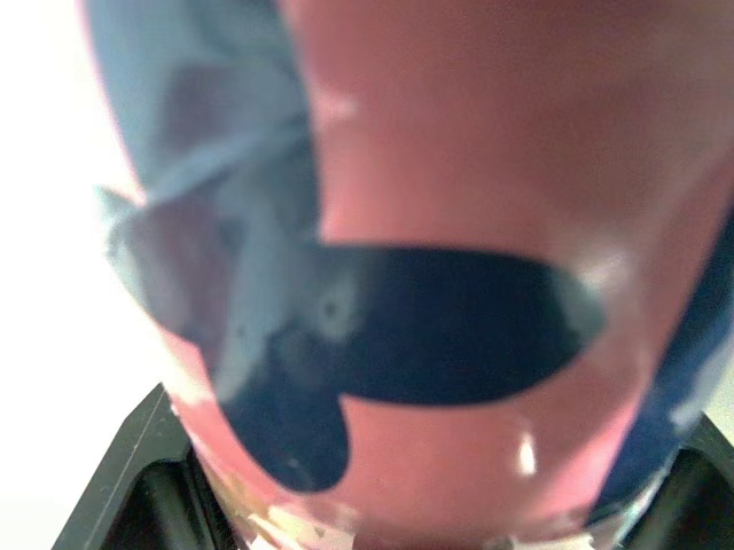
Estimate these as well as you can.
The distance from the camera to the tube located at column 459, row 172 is 5 cm.
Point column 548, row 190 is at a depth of 5 cm.
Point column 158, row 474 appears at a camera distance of 6 cm.
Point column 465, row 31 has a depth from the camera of 5 cm.
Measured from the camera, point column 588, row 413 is 5 cm away.
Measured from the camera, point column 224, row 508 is 6 cm away.
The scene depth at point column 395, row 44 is 5 cm.
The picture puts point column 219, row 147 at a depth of 6 cm.
